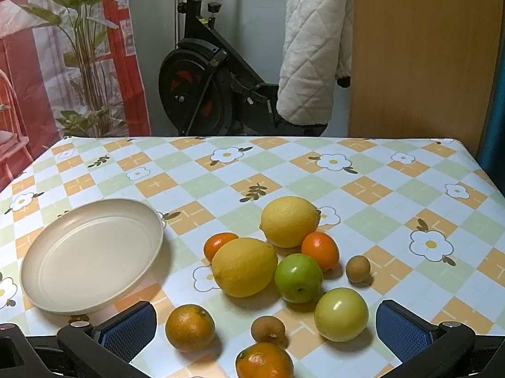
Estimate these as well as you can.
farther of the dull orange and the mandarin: the dull orange
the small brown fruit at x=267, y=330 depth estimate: 282mm
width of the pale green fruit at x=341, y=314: 47mm
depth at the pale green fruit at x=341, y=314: 271mm
